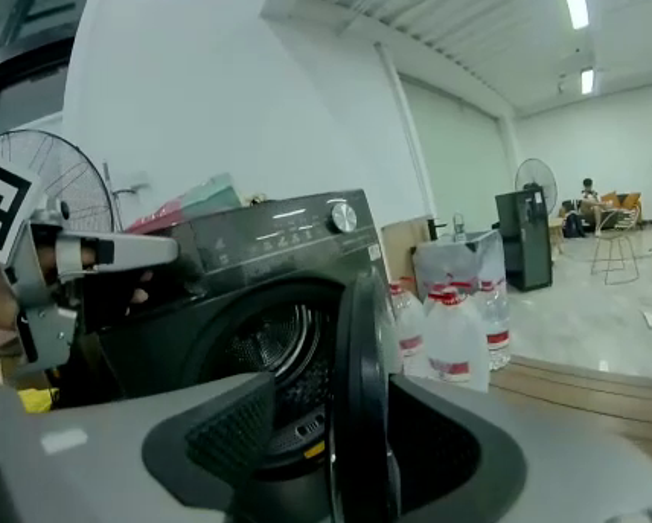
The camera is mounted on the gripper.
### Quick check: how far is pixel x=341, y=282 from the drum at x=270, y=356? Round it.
8 inches

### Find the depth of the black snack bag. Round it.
black snack bag not found

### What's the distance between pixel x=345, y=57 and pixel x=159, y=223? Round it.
75 inches

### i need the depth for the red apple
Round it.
no red apple visible

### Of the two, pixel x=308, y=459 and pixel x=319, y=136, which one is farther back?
pixel x=319, y=136

